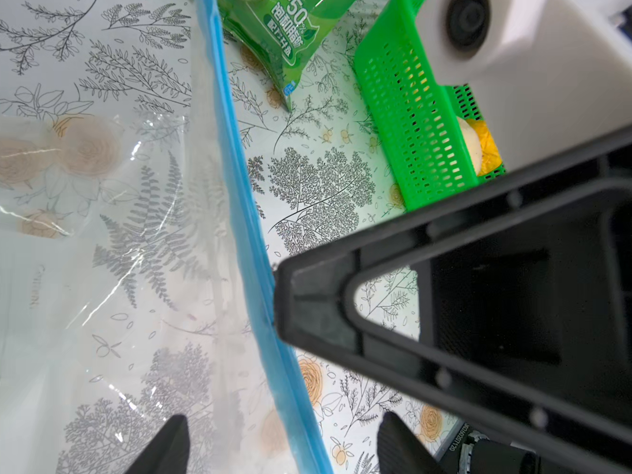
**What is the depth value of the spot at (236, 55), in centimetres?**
29.0 cm

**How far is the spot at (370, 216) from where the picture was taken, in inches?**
14.4 in

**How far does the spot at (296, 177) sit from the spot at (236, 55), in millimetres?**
117 mm

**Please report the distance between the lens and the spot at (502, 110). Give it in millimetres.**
122 mm

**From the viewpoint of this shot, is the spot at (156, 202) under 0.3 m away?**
yes

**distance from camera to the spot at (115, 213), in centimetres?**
20.1 cm

